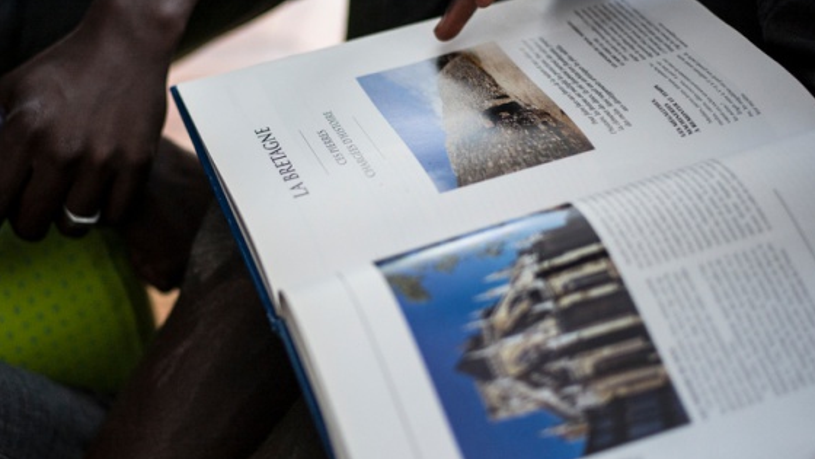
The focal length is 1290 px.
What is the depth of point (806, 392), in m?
0.533
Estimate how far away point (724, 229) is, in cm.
55.9
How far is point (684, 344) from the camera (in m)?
0.537
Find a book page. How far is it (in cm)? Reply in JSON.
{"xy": [480, 121], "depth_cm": 65.7}
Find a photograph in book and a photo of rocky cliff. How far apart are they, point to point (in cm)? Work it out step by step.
Photograph in book: pixel (531, 346), depth ≈ 54.0 cm
Photo of rocky cliff: pixel (475, 117), depth ≈ 66.1 cm
Offset across the image ≈ 10.4 cm
Depth offset = 66.1 - 54.0 = 12.1 cm
Straight-line distance = sqrt(offset across the image^2 + depth offset^2) = sqrt(10.4^2 + 12.1^2) = 16.0 cm
